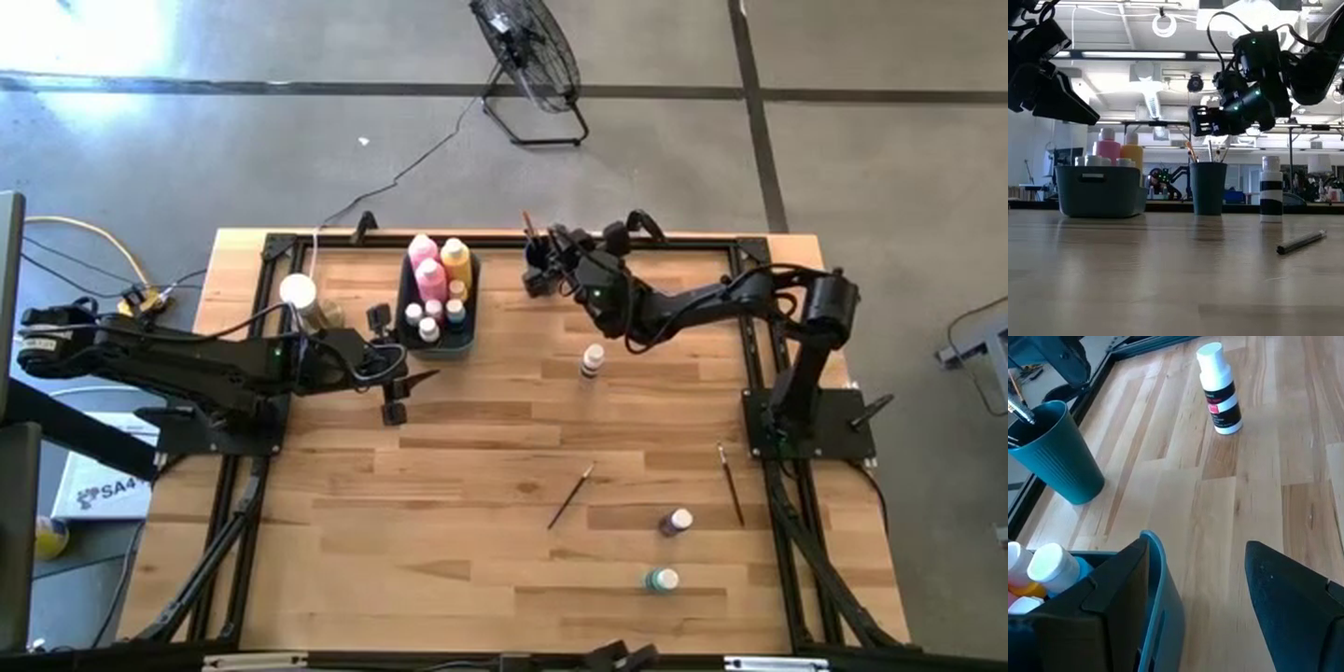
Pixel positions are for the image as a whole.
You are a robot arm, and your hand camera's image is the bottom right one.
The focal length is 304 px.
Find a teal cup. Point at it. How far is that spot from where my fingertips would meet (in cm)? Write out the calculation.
Where the fingertips would meet: pixel (1199, 559), depth: about 11.0 cm
Teal cup: pixel (1062, 453), depth: about 32.0 cm
Forward = object depth - fingertip depth = 32.0 - 11.0 = 21.0 cm
Right of the fingertips: about -12.5 cm
Down from the fingertips: about -7.4 cm
Distance = sqrt(forward^2 + right^2 + down^2) = sqrt(21.0^2 + (-12.5)^2 + (-7.4)^2) = 25.5 cm
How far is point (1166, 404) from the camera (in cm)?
46.0
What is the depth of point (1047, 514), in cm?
39.4
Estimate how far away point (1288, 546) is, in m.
0.250
